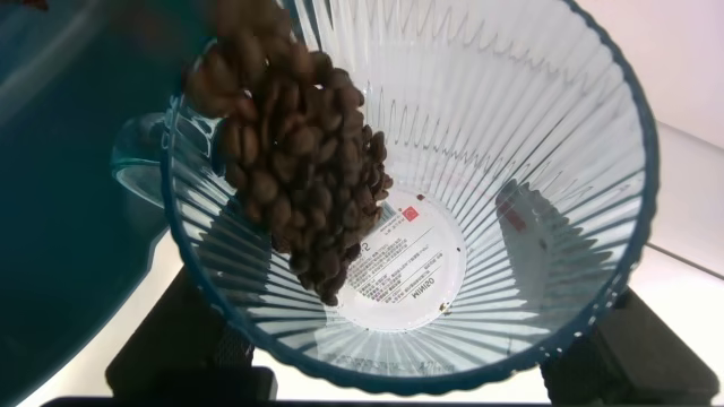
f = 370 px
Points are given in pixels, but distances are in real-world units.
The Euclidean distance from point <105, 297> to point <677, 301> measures 35 centimeters.
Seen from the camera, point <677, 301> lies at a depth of 26 centimeters.
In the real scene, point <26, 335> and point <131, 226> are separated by 5 centimeters, point to point.
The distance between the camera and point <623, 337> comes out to 8 centimeters.
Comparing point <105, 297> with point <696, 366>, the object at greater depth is point <105, 297>.
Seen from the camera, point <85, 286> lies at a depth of 13 centimeters.
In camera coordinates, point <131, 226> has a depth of 15 centimeters.
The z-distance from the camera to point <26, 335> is 12 centimeters.
